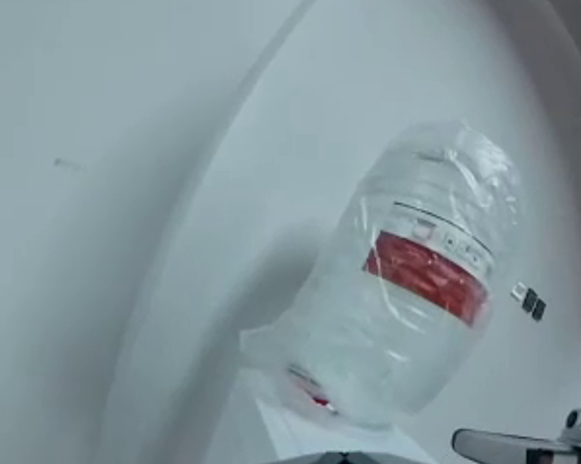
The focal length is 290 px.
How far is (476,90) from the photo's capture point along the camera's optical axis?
3.513ft

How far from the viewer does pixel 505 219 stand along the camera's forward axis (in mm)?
377

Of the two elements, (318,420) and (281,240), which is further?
(281,240)

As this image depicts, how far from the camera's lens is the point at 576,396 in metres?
1.20

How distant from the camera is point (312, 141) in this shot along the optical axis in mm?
822

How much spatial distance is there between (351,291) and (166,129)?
326 mm

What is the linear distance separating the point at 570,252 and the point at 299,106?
163.6 cm

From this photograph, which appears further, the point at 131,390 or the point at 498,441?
the point at 131,390

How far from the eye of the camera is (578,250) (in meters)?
1.27

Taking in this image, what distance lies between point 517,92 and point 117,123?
1594mm

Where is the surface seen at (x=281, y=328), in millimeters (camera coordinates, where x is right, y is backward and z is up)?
(-15, -417, -140)

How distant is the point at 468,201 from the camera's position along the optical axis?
1.222 feet

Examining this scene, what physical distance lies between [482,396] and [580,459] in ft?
3.93

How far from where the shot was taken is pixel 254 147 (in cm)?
77.6

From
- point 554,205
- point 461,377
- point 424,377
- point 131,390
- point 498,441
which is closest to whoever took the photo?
point 498,441

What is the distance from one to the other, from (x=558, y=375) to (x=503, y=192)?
170.5cm

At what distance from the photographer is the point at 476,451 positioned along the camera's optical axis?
16.7 centimetres

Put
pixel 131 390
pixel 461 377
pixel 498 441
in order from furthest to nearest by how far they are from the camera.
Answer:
pixel 461 377
pixel 131 390
pixel 498 441

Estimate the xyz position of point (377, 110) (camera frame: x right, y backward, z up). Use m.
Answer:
(0.258, -0.901, 0.388)

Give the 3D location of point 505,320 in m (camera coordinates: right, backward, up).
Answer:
(0.963, -1.065, -0.354)

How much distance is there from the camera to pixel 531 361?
1104mm

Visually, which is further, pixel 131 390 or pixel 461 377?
pixel 461 377

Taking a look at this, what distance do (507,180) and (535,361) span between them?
4.570ft
